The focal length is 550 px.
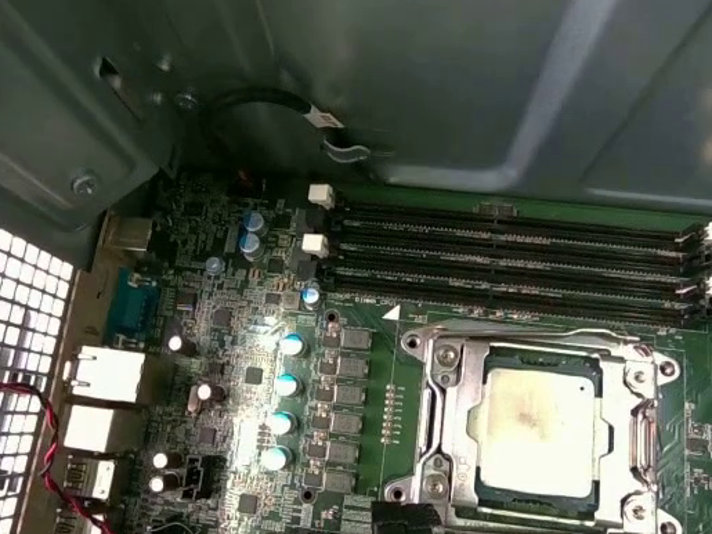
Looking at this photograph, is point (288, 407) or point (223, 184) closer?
point (288, 407)

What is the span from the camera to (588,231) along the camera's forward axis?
0.697 feet

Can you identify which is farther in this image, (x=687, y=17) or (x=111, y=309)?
(x=111, y=309)

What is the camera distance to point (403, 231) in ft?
0.716

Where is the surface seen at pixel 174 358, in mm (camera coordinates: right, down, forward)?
(-70, 36, 211)

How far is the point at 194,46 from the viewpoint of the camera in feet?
0.527

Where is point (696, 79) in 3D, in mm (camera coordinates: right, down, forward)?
(90, -50, 145)

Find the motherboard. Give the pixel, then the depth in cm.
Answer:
(378, 412), 20.1 cm

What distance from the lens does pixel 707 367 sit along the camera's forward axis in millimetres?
198

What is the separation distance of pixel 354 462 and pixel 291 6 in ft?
0.483

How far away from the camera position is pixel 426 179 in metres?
0.224

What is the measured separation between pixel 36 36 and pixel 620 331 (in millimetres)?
201

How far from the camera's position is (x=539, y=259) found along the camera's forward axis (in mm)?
211

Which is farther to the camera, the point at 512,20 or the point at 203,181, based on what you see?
the point at 203,181

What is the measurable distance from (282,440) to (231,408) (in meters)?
0.023

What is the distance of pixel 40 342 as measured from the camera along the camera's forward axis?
171mm

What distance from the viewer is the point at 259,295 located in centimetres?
21.6

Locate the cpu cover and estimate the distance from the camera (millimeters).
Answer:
(452, 370), 198 millimeters

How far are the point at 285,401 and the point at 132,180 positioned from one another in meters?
0.094
